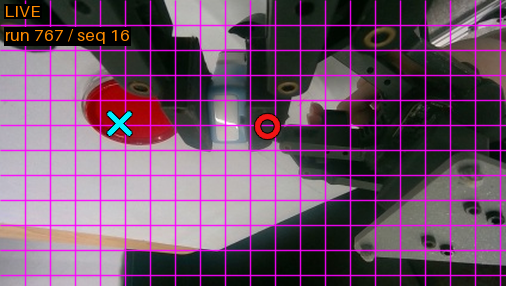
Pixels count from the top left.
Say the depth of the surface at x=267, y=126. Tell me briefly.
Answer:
Depth: 8.5 cm.
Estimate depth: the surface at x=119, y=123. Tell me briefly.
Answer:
Looks like 21.8 cm.
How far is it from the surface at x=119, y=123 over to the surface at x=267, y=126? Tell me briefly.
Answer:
It's about 17.8 cm.
